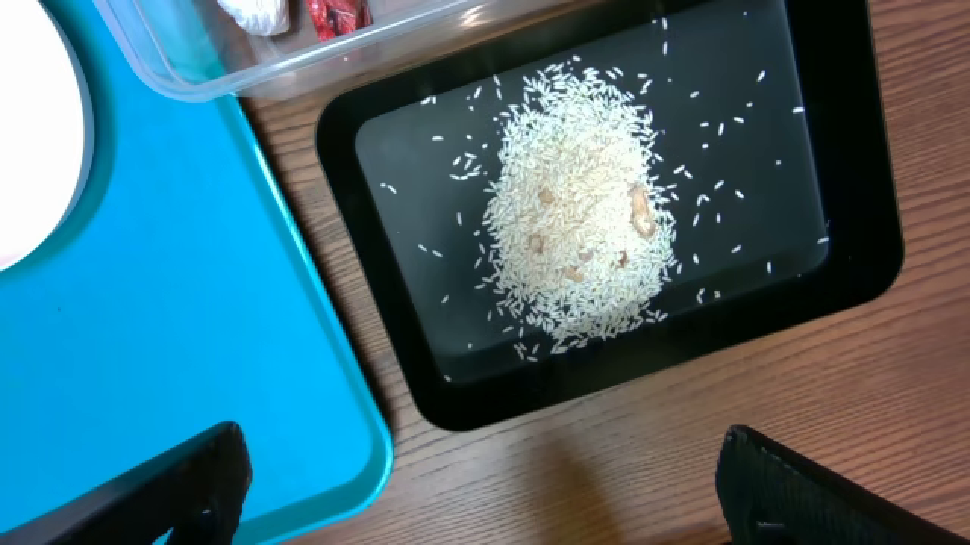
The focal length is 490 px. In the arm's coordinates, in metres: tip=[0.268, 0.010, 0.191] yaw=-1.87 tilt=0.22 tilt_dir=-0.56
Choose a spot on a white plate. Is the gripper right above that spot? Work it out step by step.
White plate: pixel (46, 100)
Spot straight below the gripper: (463, 258)
Offset right in the picture: about -0.221 m
Offset up in the picture: about 0.086 m
Picture right, in the arm's axes = (cos(yaw), sin(yaw)) = (cos(-1.87), sin(-1.87)) = (-0.295, -0.956)
Picture up, in the arm's axes = (-sin(yaw), cos(yaw)) = (0.956, -0.295)
Move = offset right * picture right + offset up * picture up = -0.221 * (-0.295, -0.956) + 0.086 * (0.956, -0.295) = (0.147, 0.186) m
Target = tip + move = (0.268, 0.010) + (0.147, 0.186) = (0.415, 0.196) m
Distance to move = sqrt(0.147^2 + 0.186^2) = 0.237 m
Lined up (within 0.02 m)? 0.237 >= 0.02, so no
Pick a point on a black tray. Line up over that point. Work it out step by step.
Black tray: pixel (804, 161)
Spot straight below the gripper: (463, 258)
Offset right in the picture: about 0.197 m
Offset up in the picture: about 0.058 m
Picture right, in the arm's axes = (cos(yaw), sin(yaw)) = (cos(-1.87), sin(-1.87)) = (-0.295, -0.956)
Picture up, in the arm's axes = (-sin(yaw), cos(yaw)) = (0.956, -0.295)
Move = offset right * picture right + offset up * picture up = 0.197 * (-0.295, -0.956) + 0.058 * (0.956, -0.295) = (-0.003, -0.205) m
Target = tip + move = (0.268, 0.010) + (-0.003, -0.205) = (0.265, -0.195) m
Distance to move = sqrt((-0.003)^2 + (-0.205)^2) = 0.205 m
Lined up before moving (within 0.02 m)? 0.205 >= 0.02, so no
